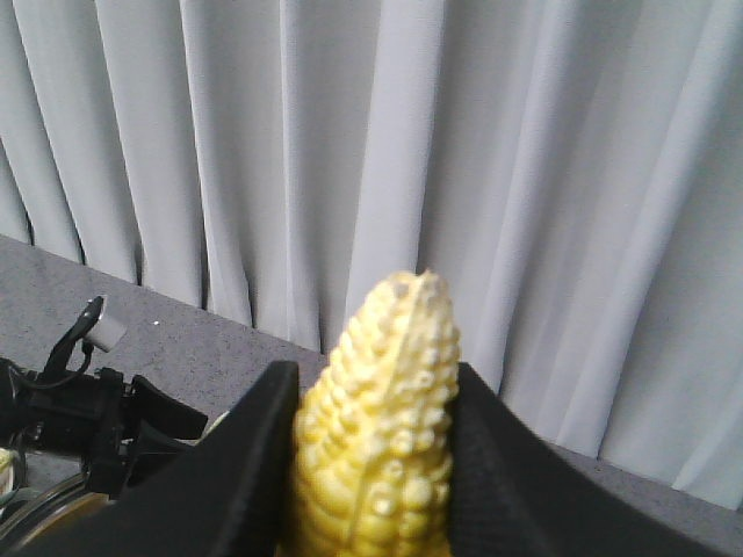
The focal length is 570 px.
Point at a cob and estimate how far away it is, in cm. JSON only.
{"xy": [373, 458], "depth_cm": 8.2}
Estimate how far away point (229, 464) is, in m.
0.075
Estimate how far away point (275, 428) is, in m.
0.086
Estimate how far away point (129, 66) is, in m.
0.699
